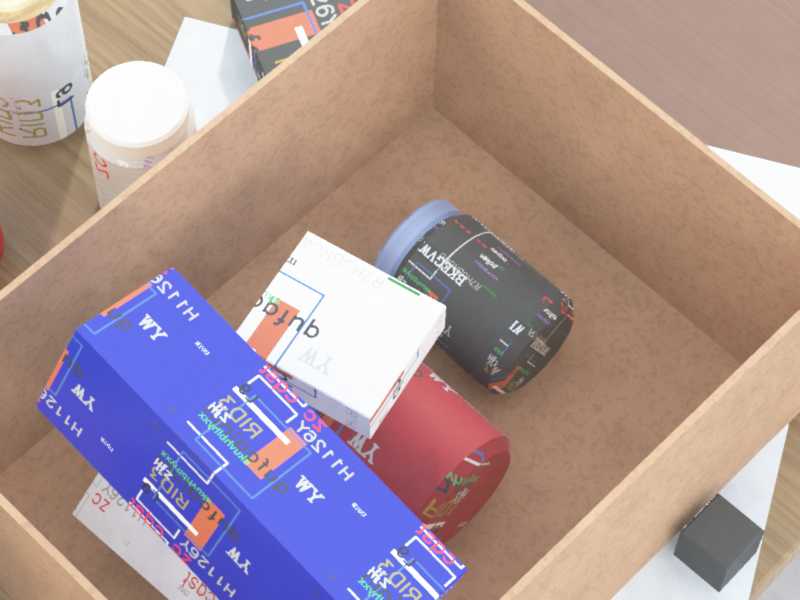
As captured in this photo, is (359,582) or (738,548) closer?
(359,582)

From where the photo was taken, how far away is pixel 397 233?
1325 mm

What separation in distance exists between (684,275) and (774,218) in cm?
12.5

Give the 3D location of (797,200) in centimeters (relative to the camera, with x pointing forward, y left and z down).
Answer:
(141.8, -24.2, -6.1)

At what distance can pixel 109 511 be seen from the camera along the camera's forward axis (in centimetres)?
124.3

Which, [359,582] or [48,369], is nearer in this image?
[359,582]

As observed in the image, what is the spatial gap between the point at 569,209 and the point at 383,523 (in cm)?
34.4

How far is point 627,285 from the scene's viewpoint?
4.542ft

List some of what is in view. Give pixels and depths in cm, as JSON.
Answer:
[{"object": "box", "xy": [342, 333], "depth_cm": 121.2}, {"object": "jar", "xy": [479, 295], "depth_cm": 130.2}]

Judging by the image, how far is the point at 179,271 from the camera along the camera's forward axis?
1.323 meters

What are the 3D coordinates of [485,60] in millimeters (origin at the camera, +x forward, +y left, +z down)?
(1349, -50, -139)

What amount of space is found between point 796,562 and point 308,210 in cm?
88.6

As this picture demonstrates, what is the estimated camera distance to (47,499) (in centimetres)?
131.3

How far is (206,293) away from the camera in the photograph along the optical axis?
137.1 centimetres

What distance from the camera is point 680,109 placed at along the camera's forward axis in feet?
6.354

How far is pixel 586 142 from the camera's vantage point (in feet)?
4.342

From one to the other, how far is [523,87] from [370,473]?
307mm
